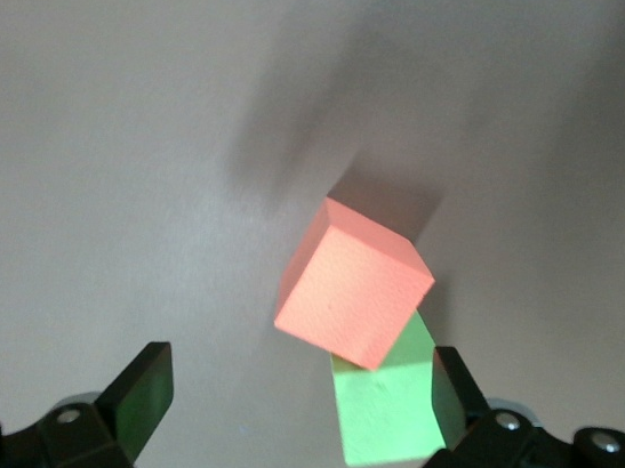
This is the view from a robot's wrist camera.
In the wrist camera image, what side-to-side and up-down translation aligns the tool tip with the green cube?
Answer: Right by 0.042 meters, then down by 0.067 meters
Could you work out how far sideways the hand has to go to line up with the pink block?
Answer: Right by 0.023 meters
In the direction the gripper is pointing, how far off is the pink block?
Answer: Roughly 0.055 meters
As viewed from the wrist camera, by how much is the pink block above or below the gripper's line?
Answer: Up by 0.019 meters
